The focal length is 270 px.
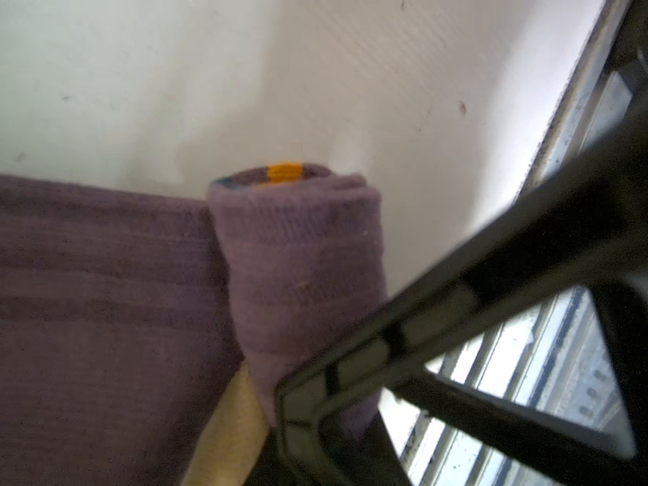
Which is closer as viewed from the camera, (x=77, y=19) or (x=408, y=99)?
(x=77, y=19)

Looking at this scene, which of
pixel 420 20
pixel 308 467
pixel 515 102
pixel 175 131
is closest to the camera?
pixel 308 467

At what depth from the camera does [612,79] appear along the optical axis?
0.14m

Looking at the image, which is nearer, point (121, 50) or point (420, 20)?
point (121, 50)

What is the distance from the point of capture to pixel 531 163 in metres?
0.13

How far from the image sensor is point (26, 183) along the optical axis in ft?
0.23

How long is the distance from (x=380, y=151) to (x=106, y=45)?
87 millimetres

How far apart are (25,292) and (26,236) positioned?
1.4cm

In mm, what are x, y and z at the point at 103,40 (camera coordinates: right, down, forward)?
(-59, -51, 74)

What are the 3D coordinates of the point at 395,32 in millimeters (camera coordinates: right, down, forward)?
(27, -74, 100)

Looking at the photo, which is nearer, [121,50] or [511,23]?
[121,50]

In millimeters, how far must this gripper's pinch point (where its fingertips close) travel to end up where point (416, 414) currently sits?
56

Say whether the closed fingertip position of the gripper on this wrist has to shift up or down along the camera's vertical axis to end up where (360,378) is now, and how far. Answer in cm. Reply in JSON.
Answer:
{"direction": "up", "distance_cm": 2.7}

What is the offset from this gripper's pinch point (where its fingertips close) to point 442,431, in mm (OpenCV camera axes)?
(55, 32, 33)

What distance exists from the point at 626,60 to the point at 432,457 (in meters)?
0.21

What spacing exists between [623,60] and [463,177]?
0.11m

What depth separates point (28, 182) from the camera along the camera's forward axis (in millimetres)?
71

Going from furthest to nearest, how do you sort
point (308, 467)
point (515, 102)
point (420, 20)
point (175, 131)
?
1. point (515, 102)
2. point (420, 20)
3. point (175, 131)
4. point (308, 467)

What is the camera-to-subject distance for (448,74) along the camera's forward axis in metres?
0.11

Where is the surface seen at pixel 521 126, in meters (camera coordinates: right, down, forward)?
(0.093, -0.051, 0.126)

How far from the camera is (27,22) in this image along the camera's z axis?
0.07 m

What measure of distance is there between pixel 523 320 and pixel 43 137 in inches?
7.84

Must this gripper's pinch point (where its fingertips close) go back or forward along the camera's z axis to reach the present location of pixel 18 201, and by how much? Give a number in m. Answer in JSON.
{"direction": "back", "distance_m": 0.023}

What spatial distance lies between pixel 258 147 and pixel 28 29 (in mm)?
60

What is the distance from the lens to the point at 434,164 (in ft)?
0.37

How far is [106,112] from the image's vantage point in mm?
76

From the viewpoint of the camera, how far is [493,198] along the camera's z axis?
0.12 meters
